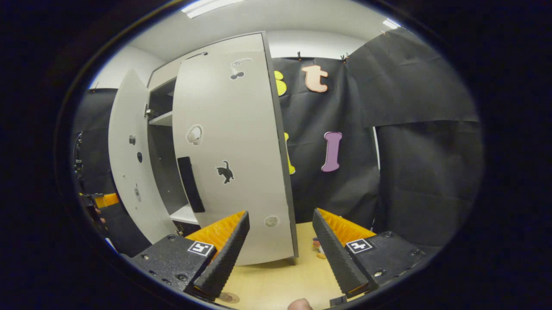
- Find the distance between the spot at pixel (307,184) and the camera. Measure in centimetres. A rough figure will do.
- About 99 cm.
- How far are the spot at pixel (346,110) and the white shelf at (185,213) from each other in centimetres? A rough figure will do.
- About 122 cm.
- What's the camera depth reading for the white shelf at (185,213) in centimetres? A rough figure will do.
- About 42 cm.
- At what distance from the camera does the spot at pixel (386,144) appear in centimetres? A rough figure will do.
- About 70 cm.
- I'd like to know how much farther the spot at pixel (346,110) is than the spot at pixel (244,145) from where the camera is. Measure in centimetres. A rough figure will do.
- About 58 cm.
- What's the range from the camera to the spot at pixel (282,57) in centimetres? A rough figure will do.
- About 85 cm.
